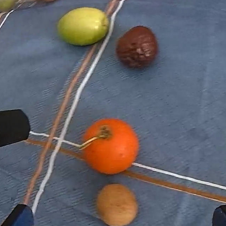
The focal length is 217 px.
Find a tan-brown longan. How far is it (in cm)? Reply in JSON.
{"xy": [117, 204], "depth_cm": 12.1}
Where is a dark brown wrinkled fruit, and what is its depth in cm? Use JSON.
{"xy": [137, 46], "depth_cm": 14.9}
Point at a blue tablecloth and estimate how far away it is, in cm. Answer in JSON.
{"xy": [210, 114], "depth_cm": 14.3}
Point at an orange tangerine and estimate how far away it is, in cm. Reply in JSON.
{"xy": [110, 145], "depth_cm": 12.4}
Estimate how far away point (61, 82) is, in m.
0.18
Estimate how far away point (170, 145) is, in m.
0.14
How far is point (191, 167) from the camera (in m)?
0.14
